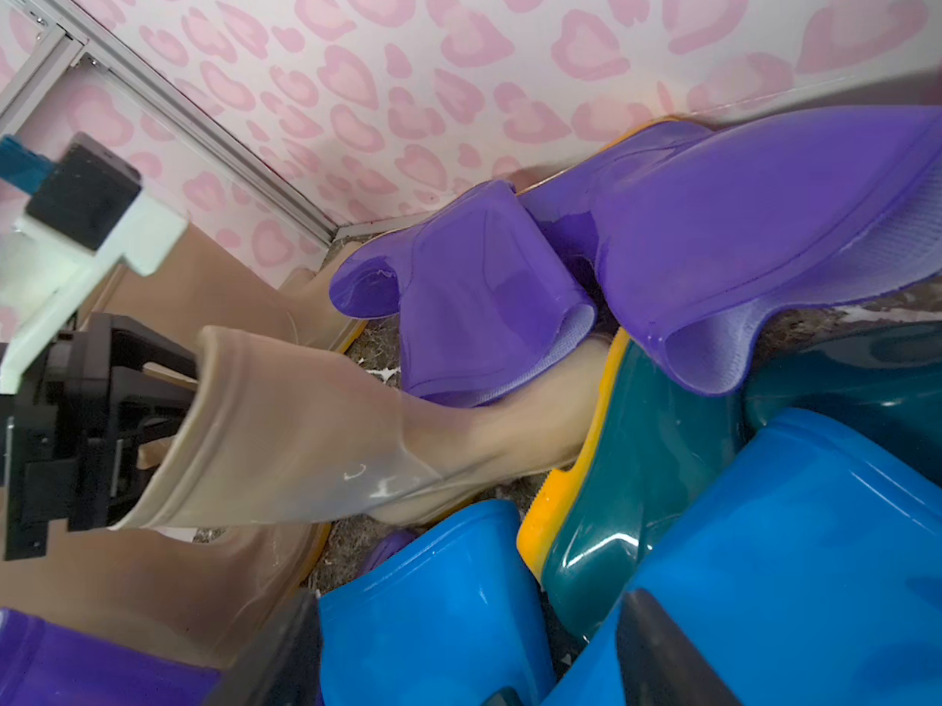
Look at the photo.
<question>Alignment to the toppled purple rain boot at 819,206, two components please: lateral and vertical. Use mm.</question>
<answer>right by 153mm, up by 33mm</answer>
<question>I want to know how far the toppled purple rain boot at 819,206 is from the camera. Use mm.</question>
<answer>220mm</answer>
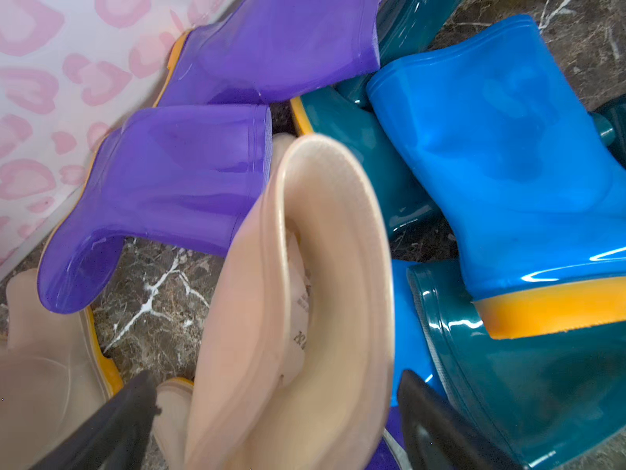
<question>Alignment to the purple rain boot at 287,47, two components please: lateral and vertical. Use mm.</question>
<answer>right by 13mm, up by 125mm</answer>
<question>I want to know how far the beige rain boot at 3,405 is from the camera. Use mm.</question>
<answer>249mm</answer>
